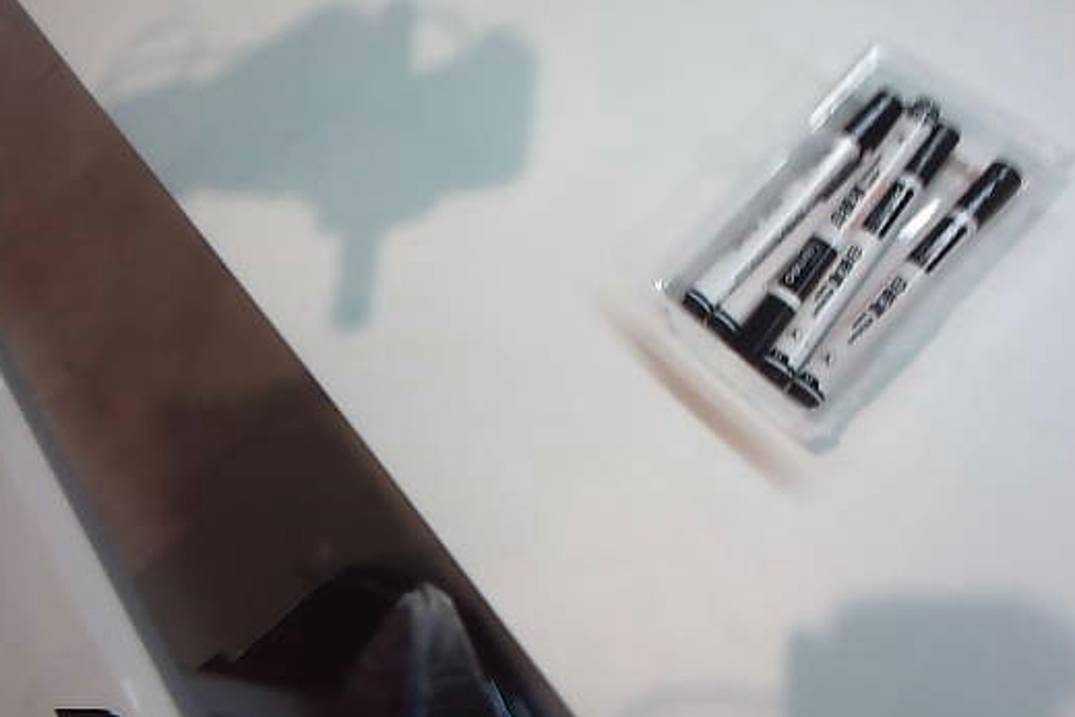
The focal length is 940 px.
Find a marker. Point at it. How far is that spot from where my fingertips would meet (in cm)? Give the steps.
Where the fingertips would meet: pixel (424, 608), depth: about 9.6 cm
Marker: pixel (856, 333), depth: about 41.6 cm
Forward = object depth - fingertip depth = 41.6 - 9.6 = 32.0 cm
Right of the fingertips: about 16.1 cm
Down from the fingertips: about 0.3 cm
Straight-line distance = sqrt(forward^2 + right^2 + down^2) = sqrt(32.0^2 + 16.1^2 + 0.3^2) = 35.8 cm
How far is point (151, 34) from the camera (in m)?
0.622
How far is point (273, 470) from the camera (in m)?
1.336
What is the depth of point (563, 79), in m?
0.525
